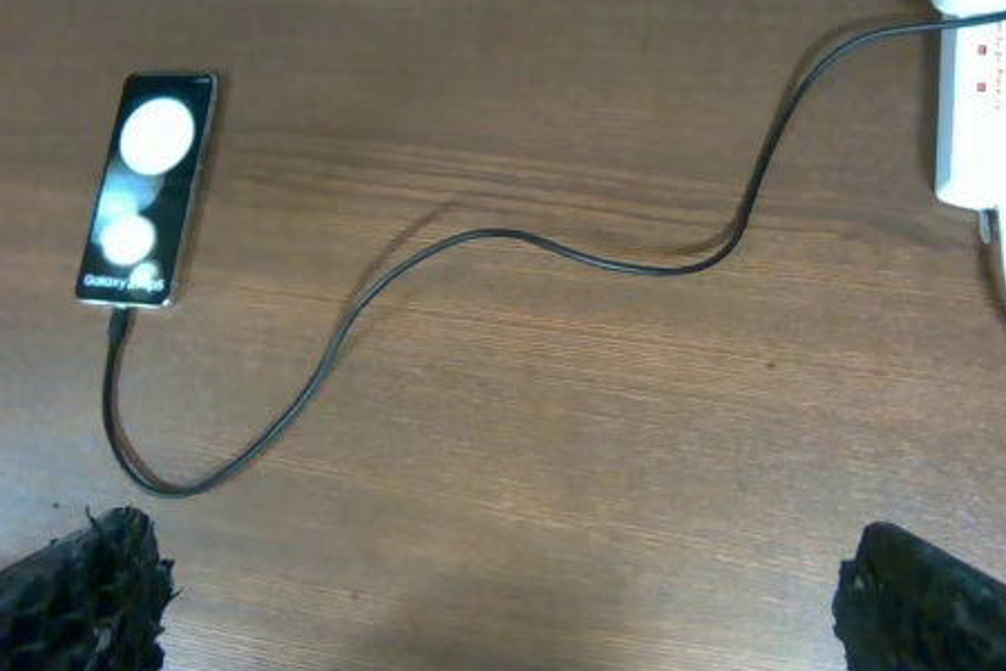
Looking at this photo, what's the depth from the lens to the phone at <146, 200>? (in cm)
48.1 cm
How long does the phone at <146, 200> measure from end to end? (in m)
0.165 m
